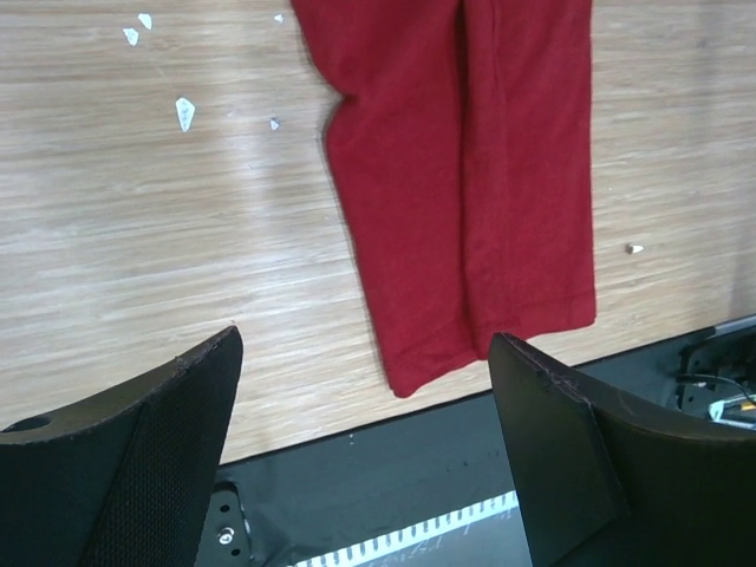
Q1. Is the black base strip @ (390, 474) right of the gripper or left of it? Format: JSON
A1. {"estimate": "right"}

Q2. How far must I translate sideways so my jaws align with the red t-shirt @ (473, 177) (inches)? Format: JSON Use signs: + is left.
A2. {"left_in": -2.6}

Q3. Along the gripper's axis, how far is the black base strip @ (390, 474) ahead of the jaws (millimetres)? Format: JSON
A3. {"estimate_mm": 36}

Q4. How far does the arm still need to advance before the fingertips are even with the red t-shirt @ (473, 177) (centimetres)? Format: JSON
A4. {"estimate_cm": 16.9}

